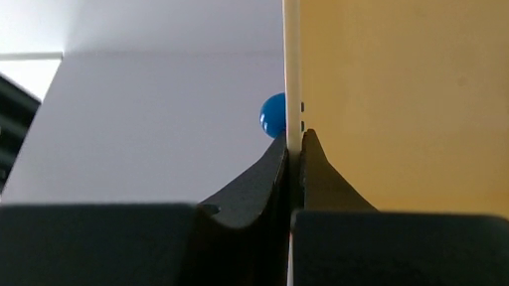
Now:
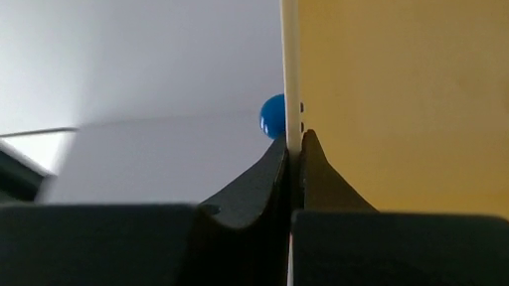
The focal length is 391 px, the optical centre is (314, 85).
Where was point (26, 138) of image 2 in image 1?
[11, 61]
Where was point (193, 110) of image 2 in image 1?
[190, 45]
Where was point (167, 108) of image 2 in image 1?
[162, 41]
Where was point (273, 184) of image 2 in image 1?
on the gripper
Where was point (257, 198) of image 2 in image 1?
on the gripper
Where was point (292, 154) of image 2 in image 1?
on the gripper
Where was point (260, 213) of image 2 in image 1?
on the gripper
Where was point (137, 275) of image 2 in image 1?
on the gripper
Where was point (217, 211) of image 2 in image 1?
on the gripper
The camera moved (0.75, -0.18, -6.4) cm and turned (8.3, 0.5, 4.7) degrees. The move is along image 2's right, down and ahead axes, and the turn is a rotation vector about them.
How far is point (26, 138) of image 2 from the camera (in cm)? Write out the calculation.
Match in image 1: (11, 61)
Lens distortion: too large to triangulate
Depth by eye ≈ 80.4 cm
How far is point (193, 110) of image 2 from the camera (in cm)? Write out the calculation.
Match in image 1: (190, 45)
Lens distortion: small
Without the rotation = (190, 45) rotated by (-8.3, -0.5, -4.7) degrees = (186, 112)
Parallax in x = 186 - 193 = -7 px, too small to triangulate
Depth by eye ≈ 81.2 cm
